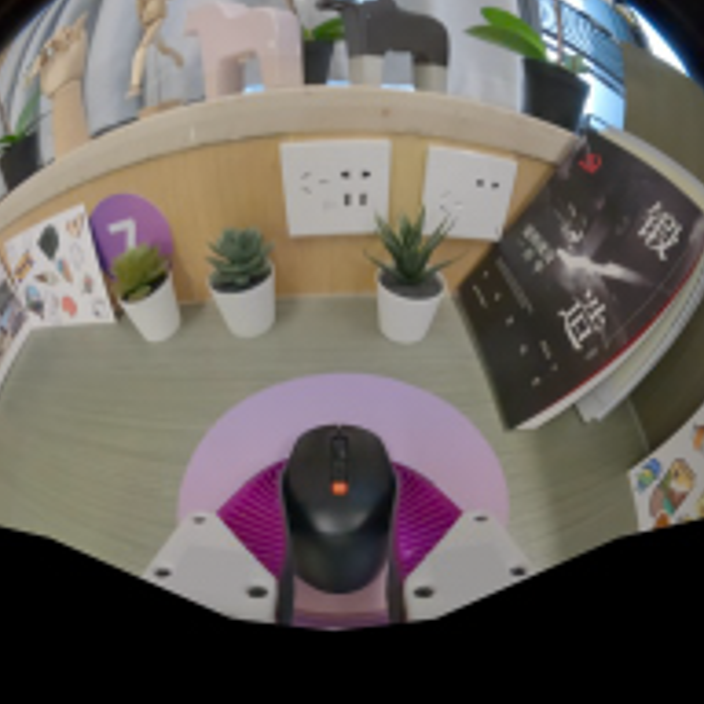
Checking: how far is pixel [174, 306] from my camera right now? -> 284 millimeters
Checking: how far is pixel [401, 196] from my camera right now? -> 255 millimeters
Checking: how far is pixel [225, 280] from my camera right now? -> 255 millimeters
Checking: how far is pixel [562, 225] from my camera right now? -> 214 millimeters
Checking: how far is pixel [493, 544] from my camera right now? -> 79 millimeters
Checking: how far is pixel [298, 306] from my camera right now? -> 327 millimeters
